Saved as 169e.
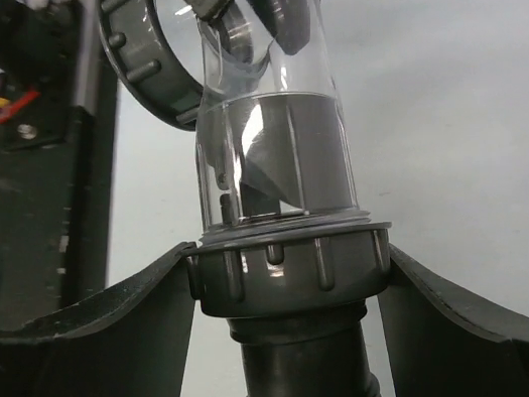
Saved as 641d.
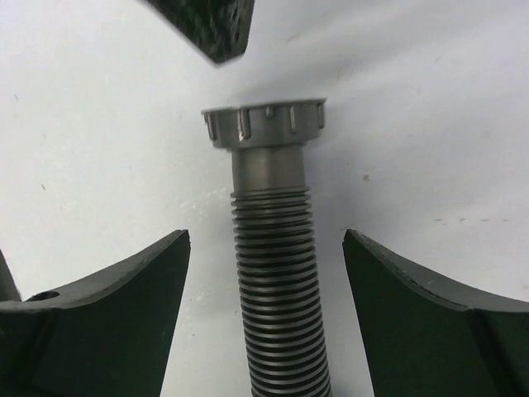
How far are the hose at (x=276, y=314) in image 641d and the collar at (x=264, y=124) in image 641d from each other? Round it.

That's roughly 4 in.

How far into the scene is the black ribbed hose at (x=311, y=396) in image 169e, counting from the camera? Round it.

4 in, roughly.

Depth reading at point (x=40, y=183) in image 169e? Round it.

Approximately 15 in.

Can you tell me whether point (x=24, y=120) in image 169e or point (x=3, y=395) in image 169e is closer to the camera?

I'd say point (x=3, y=395) in image 169e.

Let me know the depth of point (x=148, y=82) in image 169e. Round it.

Close to 6 in.

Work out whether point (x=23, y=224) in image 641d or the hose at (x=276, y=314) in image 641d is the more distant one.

Point (x=23, y=224) in image 641d is more distant.

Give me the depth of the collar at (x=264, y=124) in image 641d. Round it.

The collar at (x=264, y=124) in image 641d sits about 6 in away.

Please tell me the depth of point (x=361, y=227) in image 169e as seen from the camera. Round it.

Somewhere near 4 in.

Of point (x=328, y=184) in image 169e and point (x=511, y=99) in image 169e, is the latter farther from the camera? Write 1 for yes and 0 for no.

1

